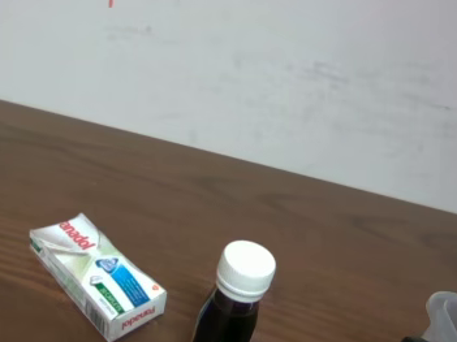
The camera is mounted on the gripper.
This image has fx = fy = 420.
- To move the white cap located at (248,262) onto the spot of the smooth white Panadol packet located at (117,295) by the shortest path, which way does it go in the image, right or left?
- Left
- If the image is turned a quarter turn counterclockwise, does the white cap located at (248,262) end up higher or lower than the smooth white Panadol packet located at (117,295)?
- Higher
